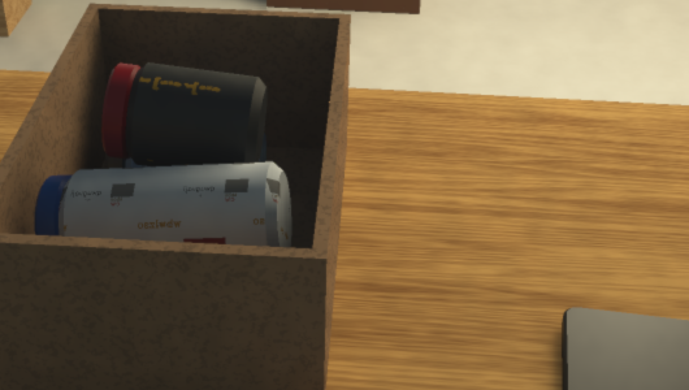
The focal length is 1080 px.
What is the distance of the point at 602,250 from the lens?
78.4 cm

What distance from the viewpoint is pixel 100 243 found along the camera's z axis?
57.9cm

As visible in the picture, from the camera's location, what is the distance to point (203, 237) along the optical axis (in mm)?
632

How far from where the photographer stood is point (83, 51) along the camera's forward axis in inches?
30.87

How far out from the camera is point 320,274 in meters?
0.580

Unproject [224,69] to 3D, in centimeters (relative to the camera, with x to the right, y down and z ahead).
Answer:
(-9.4, -9.8, 84.3)

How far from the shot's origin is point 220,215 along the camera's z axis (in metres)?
0.629

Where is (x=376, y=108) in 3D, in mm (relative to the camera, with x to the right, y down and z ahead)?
(28, -75, 942)

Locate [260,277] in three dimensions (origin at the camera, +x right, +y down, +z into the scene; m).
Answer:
(-0.045, 0.045, 0.583)

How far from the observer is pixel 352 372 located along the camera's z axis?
674 millimetres

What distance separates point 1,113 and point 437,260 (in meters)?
0.406

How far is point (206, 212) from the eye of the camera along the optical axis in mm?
630

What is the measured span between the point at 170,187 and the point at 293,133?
0.808 feet

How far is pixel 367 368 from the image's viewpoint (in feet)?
2.221
